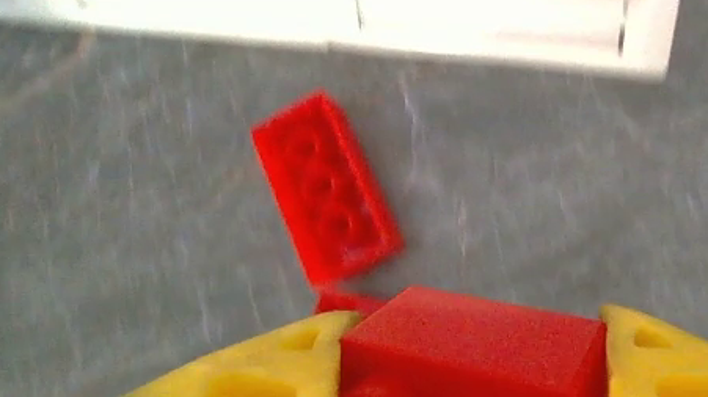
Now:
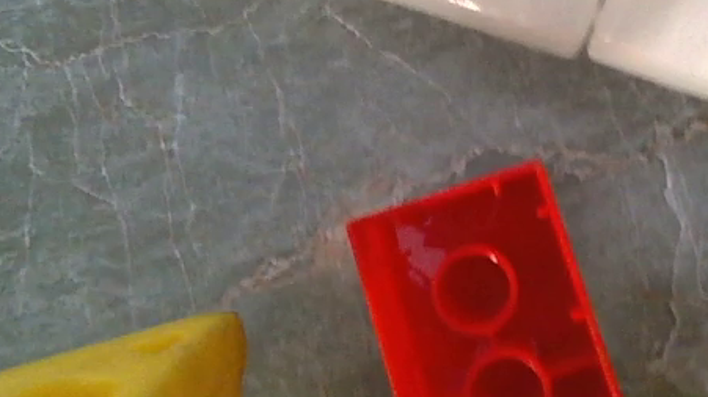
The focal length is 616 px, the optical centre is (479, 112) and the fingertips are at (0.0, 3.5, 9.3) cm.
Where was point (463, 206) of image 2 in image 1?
[297, 118]
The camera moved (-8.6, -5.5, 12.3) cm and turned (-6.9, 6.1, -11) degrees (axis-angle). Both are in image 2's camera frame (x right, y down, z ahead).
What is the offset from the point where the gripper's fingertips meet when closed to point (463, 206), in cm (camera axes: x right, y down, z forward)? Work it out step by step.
Same point in image 1: (297, 118)
Lens distortion: small
Corrected for the turn = (297, 118) rotated by (6.9, -6.1, 11) degrees = (231, 0)
Disparity in x = 231 - 463 = -232 px
Pixels from centre = 231 - 479 = -248 px
Depth = (focal length · move right - pixels from centre · move ahead) / disparity = (616 · (-8.6) - (-248) · 12.3) / (-232) = (-5297.6 - (-3050.4)) / (-232) = -2247.2 / (-232) = 9.7 cm
Right of the camera = (x - centre x) · depth / focal length = (463 - 479) · 9.7 / 616 = -0.3 cm
Down from the camera = (y - centre y) · depth / focal length = (206 - 112) · 9.7 / 616 = 1.5 cm
Offset = (right, down, depth) - fingertips = (-0.3, 1.5, 9.7) - (0.0, 3.5, 9.3) = (-0.3, -2.0, 0.4) cm
Between the fingers? maybe
